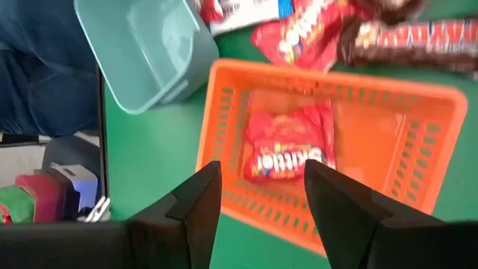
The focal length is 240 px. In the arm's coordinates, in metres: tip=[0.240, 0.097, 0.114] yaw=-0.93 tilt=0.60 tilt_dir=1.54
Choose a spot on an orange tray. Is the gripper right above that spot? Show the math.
Orange tray: pixel (399, 116)
Where the gripper would land: (312, 156)
Error right in the picture ≈ 0.063 m
Error up in the picture ≈ 0.032 m
Picture right, in the arm's axes = (cos(yaw), sin(yaw)) = (cos(-0.93), sin(-0.93)) = (0.598, -0.802)
Picture up, in the arm's axes = (-sin(yaw), cos(yaw)) = (0.802, 0.598)
Move = error right · picture right + error up · picture up = 0.063 · (0.598, -0.802) + 0.032 · (0.802, 0.598) = (0.063, -0.031) m
New position = tip + move = (0.240, 0.097) + (0.063, -0.031) = (0.303, 0.066) m
Distance to move = √(0.063² + (-0.031)²) = 0.070 m
Lined up (within 0.02 m)? 0.070 ≥ 0.02, so no
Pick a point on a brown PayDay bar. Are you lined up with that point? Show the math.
Brown PayDay bar: pixel (437, 44)
Where the gripper would land: (312, 156)
Error right in the picture ≈ 0.080 m
Error up in the picture ≈ 0.075 m
Picture right, in the arm's axes = (cos(yaw), sin(yaw)) = (cos(-0.93), sin(-0.93)) = (0.598, -0.802)
Picture up, in the arm's axes = (-sin(yaw), cos(yaw)) = (0.802, 0.598)
Move = error right · picture right + error up · picture up = 0.080 · (0.598, -0.802) + 0.075 · (0.802, 0.598) = (0.108, -0.019) m
New position = tip + move = (0.240, 0.097) + (0.108, -0.019) = (0.348, 0.078) m
Distance to move = √(0.108² + (-0.019)²) = 0.110 m
Lined up (within 0.02 m)? 0.110 ≥ 0.02, so no
